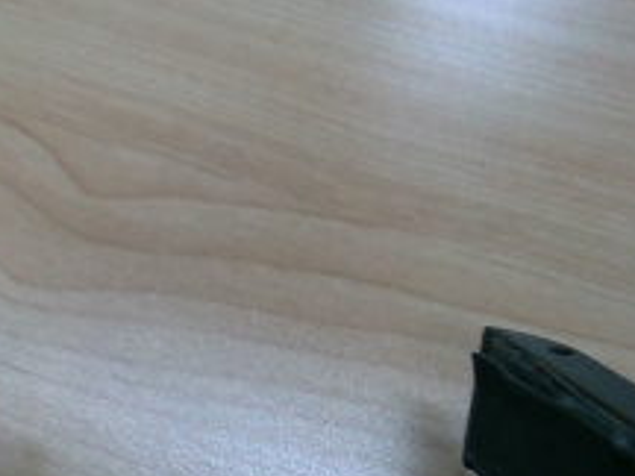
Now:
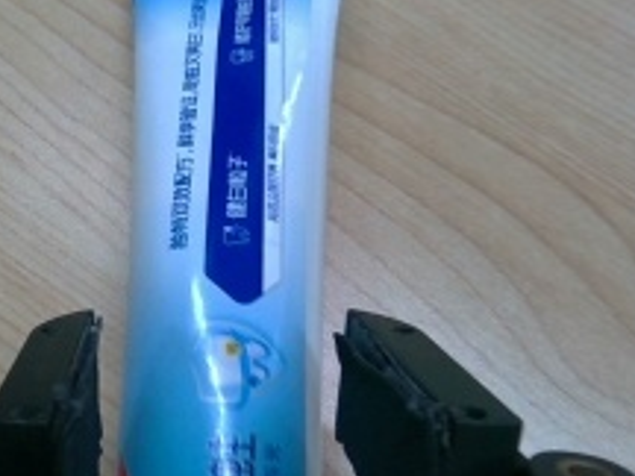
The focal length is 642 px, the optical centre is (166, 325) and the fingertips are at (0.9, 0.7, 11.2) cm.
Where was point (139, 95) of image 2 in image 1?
out of view
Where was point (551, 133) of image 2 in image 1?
out of view
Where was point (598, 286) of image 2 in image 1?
[26, 193]
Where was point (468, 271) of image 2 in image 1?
out of view
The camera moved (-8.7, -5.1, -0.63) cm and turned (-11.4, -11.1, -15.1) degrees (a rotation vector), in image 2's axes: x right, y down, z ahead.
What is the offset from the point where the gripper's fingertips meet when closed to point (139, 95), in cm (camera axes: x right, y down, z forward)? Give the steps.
Same point in image 1: out of view, so can't triangulate
Estimated depth ≈ 15.0 cm
Right of the camera = (x - centre x) · depth / focal length = (139 - 166) · 15.0 / 642 = -0.6 cm
Down from the camera = (y - centre y) · depth / focal length = (95 - 325) · 15.0 / 642 = -5.4 cm
From the fingertips = (right, down, depth) - fingertips = (-0.6, -5.4, 15.0) - (0.9, 0.7, 11.2) = (-1.5, -6.1, 3.8) cm
Would the fingertips close on that exact spot? no
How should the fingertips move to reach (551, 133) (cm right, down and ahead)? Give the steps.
Same point in image 1: out of view, so can't triangulate
Estimated depth ≈ 15.2 cm
Right of the camera = (x - centre x) · depth / focal length = (551 - 166) · 15.2 / 642 = 9.1 cm
Down from the camera = (y - centre y) · depth / focal length = (133 - 325) · 15.2 / 642 = -4.5 cm
From the fingertips = (right, down, depth) - fingertips = (9.1, -4.5, 15.2) - (0.9, 0.7, 11.2) = (8.2, -5.2, 4.0) cm
Would the fingertips close on that exact spot? no
